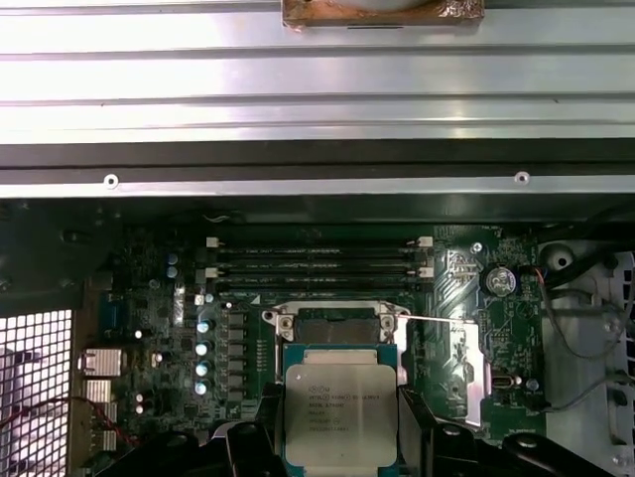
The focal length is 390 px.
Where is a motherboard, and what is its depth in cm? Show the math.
Pixel: (208, 302)
Edges: (99, 326), (541, 332)
Apparent span = √((541 − 99)² + (332 − 326)²) = 442 px
Physical span ≈ 30.5 cm
Distance = focal length × physical span ÷ apparent span = 390 × 30.5 ÷ 442 = 26.9 cm
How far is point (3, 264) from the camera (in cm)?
16.0
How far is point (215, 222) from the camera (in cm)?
27.1
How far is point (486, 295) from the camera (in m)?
0.274
